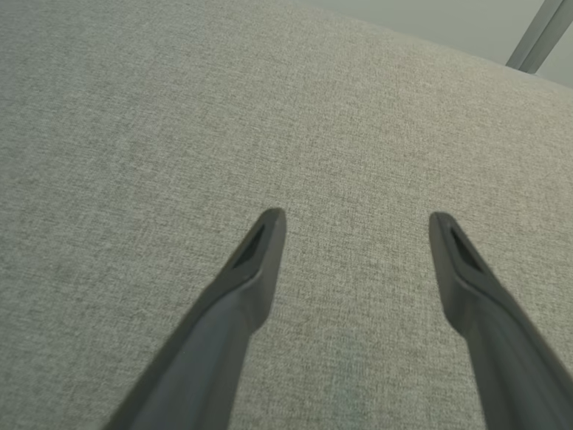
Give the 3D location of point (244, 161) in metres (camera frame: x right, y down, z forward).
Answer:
(-0.021, -0.028, 0.197)

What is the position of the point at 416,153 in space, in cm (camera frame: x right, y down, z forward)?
(8.1, -3.9, 21.9)

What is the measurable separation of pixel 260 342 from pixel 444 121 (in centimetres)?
19.5

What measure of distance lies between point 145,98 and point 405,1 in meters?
0.539

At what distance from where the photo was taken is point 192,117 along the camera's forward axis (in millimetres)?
213

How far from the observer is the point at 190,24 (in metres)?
0.275

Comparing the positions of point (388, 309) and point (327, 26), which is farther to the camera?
point (327, 26)

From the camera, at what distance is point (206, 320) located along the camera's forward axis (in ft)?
0.252

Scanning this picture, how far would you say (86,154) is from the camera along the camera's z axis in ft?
0.621

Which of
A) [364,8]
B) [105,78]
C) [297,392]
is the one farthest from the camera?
[364,8]

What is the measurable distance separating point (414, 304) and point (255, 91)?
160 mm

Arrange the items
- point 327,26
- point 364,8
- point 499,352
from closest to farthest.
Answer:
1. point 499,352
2. point 327,26
3. point 364,8

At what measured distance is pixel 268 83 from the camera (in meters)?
0.242

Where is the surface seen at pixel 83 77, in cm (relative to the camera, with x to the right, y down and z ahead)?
(-11.6, -7.9, 22.4)

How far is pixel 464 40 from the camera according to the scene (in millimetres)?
608

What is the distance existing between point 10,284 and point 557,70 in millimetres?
826

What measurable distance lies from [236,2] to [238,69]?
107 mm

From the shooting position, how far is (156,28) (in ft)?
0.871

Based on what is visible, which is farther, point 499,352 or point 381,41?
point 381,41

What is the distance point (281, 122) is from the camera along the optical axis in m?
0.219

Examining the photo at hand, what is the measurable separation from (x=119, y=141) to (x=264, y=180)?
0.075 m

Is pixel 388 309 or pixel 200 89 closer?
pixel 388 309

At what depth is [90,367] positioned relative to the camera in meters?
0.138
